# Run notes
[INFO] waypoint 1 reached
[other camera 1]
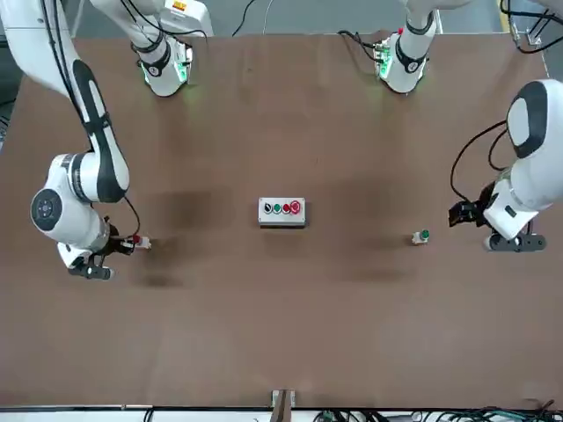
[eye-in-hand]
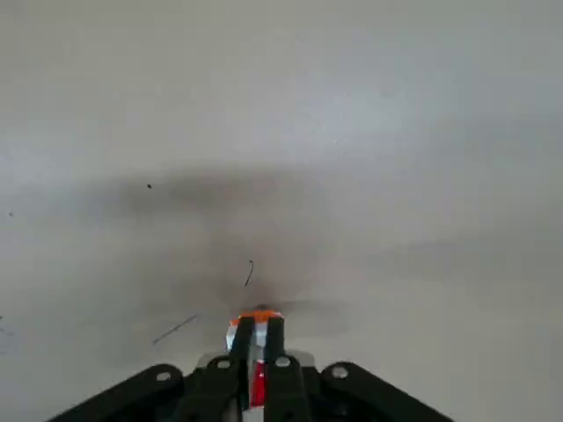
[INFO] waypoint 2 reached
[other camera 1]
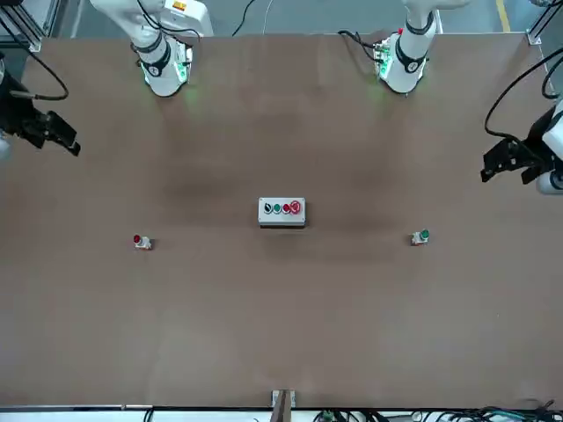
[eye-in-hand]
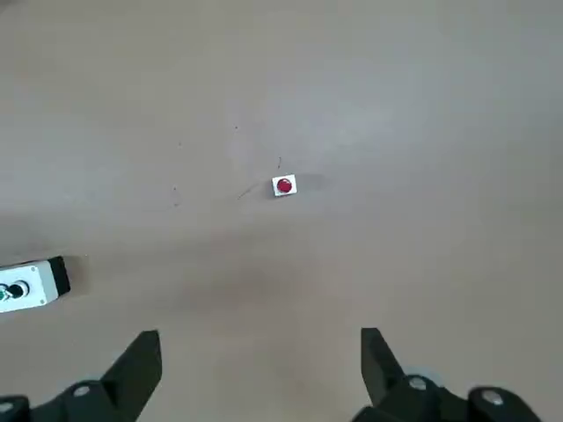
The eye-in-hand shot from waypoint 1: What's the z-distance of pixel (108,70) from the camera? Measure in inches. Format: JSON {"result_in": 9.2}
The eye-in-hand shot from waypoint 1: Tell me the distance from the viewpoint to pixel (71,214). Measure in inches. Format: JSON {"result_in": 9.7}
